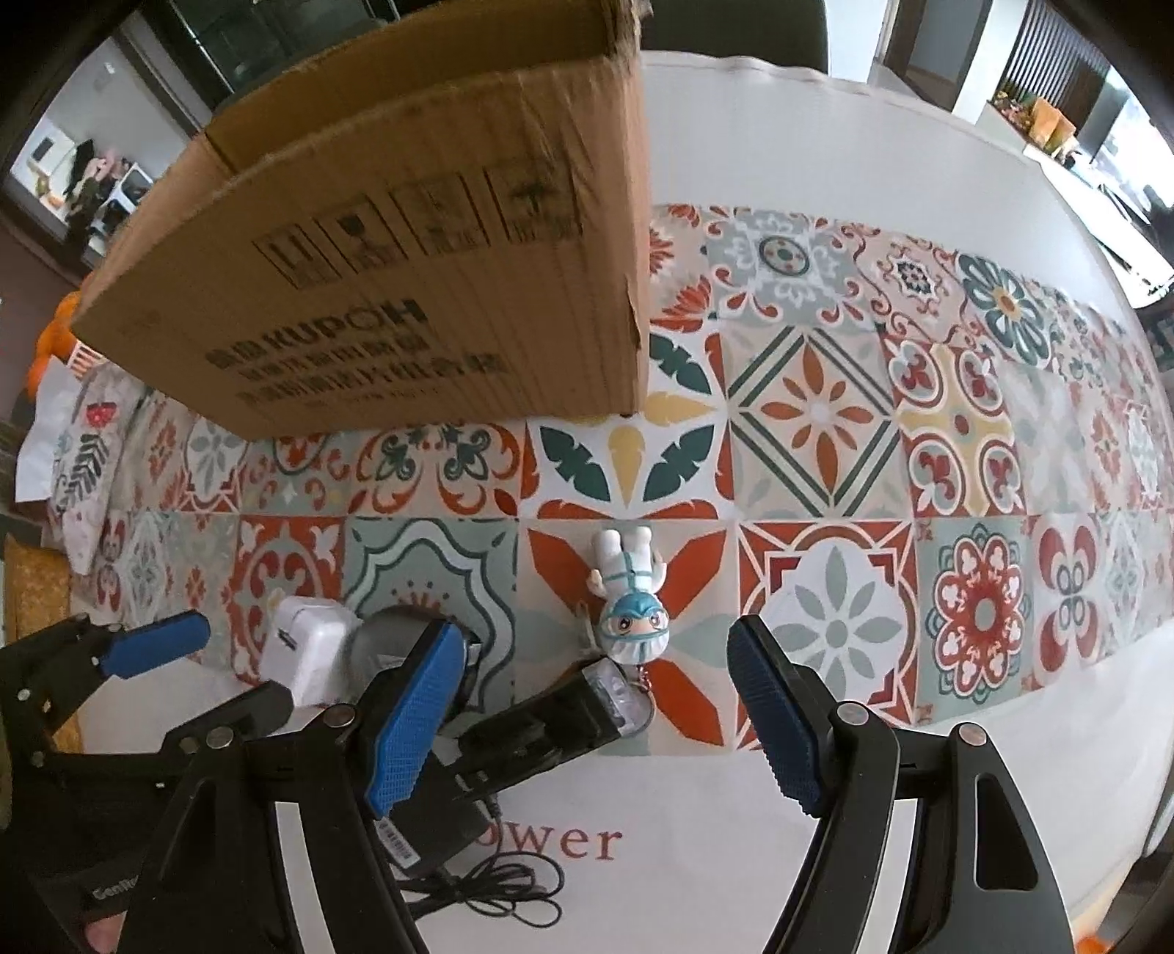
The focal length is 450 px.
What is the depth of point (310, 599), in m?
0.17
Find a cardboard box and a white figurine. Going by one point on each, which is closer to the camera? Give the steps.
Cardboard box: pixel (409, 230), depth ≈ 8.6 cm
White figurine: pixel (625, 577), depth ≈ 16.6 cm
Comparison: 8.6 < 16.6
Closer: cardboard box
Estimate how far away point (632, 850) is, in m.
0.16
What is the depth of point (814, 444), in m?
0.19
